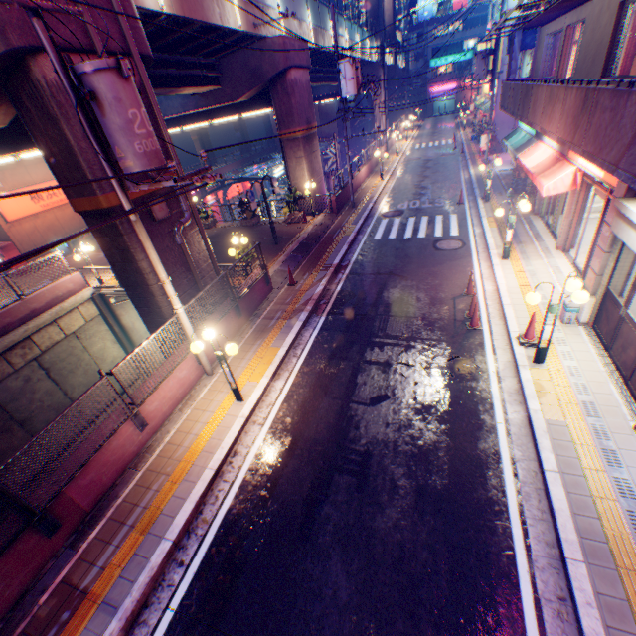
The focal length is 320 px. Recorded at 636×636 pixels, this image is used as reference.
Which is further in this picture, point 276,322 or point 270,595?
point 276,322

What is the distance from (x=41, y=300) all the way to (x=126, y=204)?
12.2 m

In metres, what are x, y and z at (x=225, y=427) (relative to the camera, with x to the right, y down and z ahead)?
(-2.26, 2.67, 7.73)

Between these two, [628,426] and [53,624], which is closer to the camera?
[53,624]

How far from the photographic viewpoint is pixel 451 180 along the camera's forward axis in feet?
77.8

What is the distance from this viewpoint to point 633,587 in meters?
4.27

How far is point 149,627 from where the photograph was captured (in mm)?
4965

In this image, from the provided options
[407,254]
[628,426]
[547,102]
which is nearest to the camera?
[628,426]

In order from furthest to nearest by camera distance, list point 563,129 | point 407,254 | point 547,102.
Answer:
1. point 407,254
2. point 547,102
3. point 563,129

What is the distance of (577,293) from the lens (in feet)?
20.6

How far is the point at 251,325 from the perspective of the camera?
1131 cm

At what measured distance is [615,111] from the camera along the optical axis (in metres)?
5.37

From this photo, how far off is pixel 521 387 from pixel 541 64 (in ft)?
53.1

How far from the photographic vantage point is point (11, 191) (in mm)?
19703

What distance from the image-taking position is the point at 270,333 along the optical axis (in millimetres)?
10719

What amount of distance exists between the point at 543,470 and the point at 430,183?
75.0ft

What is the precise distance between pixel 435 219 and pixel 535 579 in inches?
641

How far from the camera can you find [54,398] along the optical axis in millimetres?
15250

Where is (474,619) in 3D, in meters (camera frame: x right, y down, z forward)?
(2.18, 4.21, 4.44)

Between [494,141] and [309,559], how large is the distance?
108ft

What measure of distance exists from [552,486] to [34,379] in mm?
19185

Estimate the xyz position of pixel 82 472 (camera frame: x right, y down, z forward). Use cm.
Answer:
(-465, 306, 629)

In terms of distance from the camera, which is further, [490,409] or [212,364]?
[212,364]
